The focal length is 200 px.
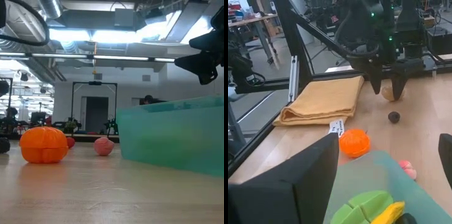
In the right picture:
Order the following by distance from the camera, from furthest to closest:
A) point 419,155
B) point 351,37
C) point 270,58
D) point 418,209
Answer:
point 270,58 → point 351,37 → point 419,155 → point 418,209

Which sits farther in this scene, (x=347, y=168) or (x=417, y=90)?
(x=417, y=90)

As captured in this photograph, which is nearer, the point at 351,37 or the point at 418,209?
the point at 418,209

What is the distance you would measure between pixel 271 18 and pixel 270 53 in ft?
3.671

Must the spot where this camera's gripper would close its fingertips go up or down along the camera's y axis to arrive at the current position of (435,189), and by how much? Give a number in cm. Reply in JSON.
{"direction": "down", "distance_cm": 8.5}

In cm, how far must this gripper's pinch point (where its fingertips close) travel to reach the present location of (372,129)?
29.7

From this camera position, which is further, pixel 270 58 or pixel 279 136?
pixel 270 58

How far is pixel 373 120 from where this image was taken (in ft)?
1.408

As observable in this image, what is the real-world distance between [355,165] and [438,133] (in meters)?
0.161

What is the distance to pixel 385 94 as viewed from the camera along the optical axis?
1.560 ft

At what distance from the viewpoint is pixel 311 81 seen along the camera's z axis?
675 millimetres

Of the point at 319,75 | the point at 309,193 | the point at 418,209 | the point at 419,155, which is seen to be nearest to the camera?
the point at 309,193

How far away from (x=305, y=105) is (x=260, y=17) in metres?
4.184

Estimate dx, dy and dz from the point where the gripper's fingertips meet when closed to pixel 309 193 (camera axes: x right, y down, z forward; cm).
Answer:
(-3.8, 1.0, -3.6)

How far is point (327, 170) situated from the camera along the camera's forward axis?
0.086 m

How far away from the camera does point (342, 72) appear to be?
2.229 ft

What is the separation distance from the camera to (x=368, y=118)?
0.441 metres

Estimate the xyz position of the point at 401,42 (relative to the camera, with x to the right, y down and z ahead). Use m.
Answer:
(0.177, -0.199, 0.551)

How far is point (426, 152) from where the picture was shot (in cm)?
31.0

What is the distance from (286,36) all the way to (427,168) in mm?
545

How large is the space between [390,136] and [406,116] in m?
0.072

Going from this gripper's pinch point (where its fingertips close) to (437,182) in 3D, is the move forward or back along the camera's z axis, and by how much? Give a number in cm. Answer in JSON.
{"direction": "forward", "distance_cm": 15.0}

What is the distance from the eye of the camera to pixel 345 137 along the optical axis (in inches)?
13.63

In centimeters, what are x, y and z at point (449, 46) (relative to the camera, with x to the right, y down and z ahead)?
(122.5, -74.2, 208.0)

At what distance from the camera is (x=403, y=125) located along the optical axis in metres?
0.387

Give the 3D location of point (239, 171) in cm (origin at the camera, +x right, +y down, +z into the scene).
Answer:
(-17.7, 10.6, 39.0)

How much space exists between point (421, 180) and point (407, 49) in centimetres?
40.9
